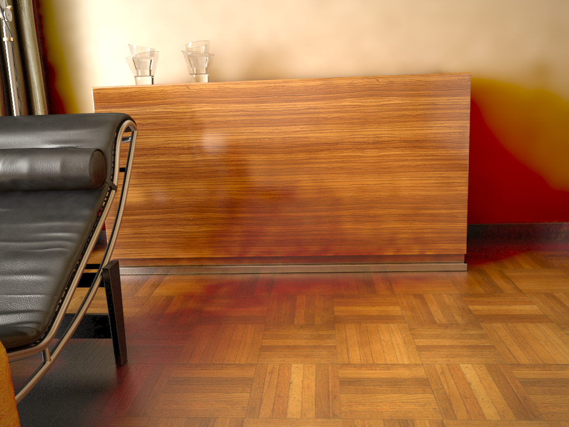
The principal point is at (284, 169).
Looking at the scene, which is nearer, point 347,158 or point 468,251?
point 347,158

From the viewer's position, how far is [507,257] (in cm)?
241

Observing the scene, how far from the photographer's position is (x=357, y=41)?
8.30 feet

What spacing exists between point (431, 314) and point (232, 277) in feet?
2.99

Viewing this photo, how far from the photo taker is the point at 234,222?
228 cm

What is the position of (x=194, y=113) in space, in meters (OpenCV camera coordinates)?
(-0.40, -0.25, 2.20)

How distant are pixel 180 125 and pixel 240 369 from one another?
1115 mm

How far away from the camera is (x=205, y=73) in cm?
230

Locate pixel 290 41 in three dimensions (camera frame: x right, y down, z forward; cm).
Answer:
(3, -66, 255)

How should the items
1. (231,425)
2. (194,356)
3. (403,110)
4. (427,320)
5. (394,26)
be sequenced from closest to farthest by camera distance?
(231,425), (194,356), (427,320), (403,110), (394,26)

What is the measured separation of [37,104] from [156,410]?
1.71 meters

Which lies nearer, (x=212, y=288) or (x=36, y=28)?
(x=212, y=288)

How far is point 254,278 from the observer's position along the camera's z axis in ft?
7.44

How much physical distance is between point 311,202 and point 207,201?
0.48 metres

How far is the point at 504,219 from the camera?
8.66 ft

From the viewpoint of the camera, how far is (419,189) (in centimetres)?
220

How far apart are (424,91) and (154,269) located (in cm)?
149

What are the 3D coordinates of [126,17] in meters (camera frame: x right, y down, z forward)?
(-0.83, -0.80, 2.58)

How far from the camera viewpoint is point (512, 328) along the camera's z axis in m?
1.73

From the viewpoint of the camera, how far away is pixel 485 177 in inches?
103

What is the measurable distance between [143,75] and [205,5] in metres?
0.54

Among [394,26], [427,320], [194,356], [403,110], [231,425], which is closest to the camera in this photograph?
[231,425]

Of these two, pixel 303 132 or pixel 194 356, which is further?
pixel 303 132
